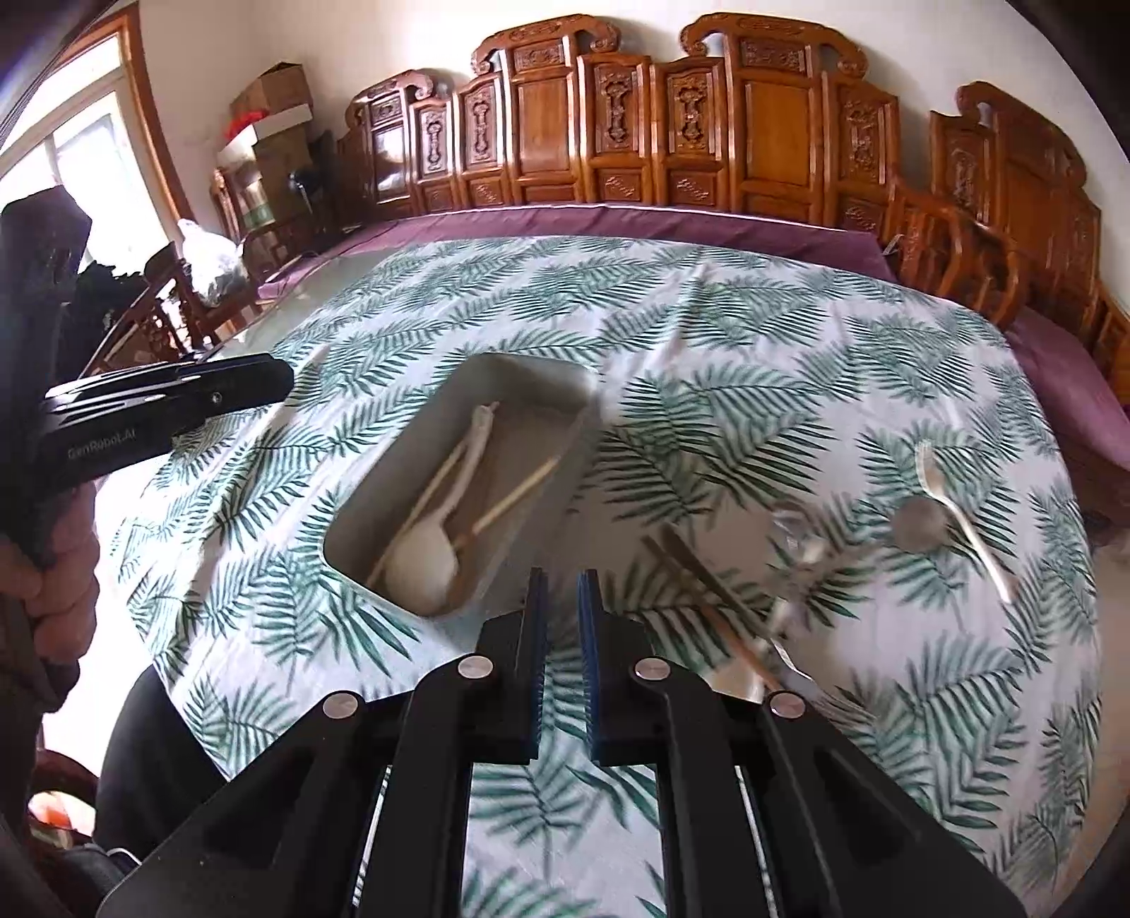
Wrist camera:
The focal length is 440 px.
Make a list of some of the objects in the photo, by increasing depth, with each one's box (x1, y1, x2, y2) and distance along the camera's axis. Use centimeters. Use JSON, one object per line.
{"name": "wooden chopstick", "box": [643, 536, 783, 691], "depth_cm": 24.9}
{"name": "white spoon", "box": [384, 405, 494, 616], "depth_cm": 26.5}
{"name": "gray metal tray", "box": [323, 354, 600, 619], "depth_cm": 35.2}
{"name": "wooden chair", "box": [239, 213, 321, 286], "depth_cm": 128.4}

